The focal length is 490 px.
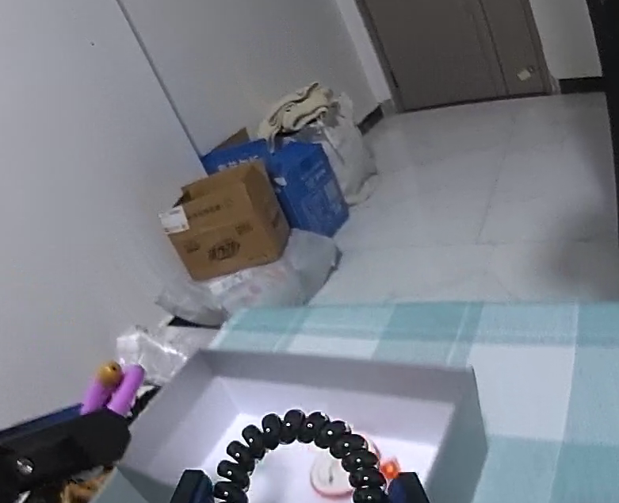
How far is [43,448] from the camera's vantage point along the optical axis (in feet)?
0.41

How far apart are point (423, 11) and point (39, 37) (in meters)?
1.83

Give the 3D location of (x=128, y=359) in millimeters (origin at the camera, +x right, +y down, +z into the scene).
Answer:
(-440, 250, 1107)

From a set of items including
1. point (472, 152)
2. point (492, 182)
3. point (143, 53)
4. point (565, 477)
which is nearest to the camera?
point (565, 477)

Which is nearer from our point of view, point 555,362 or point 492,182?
point 555,362

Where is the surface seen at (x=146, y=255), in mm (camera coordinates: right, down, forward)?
(-436, 1, 1266)

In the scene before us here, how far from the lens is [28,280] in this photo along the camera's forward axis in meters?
0.98

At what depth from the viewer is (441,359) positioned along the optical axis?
0.31 m

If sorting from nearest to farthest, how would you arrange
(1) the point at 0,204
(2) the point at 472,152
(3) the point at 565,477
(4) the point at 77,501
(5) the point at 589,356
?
(3) the point at 565,477 → (5) the point at 589,356 → (4) the point at 77,501 → (1) the point at 0,204 → (2) the point at 472,152

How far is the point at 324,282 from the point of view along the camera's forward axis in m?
1.30

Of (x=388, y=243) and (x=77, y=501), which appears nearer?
(x=77, y=501)

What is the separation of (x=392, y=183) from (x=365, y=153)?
0.14 metres

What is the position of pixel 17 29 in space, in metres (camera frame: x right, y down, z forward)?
(-0.693, -0.588, 0.961)

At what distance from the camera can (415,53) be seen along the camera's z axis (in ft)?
7.77

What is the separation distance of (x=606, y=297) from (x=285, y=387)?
858 mm

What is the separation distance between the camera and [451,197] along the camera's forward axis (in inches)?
58.82

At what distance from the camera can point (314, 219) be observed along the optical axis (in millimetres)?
1443

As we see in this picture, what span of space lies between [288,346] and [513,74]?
2.30 metres

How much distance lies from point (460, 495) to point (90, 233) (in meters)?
1.13

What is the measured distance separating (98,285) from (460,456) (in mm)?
1113

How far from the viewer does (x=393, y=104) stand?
258.3cm

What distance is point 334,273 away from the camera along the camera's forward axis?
1340 millimetres

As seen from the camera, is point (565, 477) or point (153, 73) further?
point (153, 73)
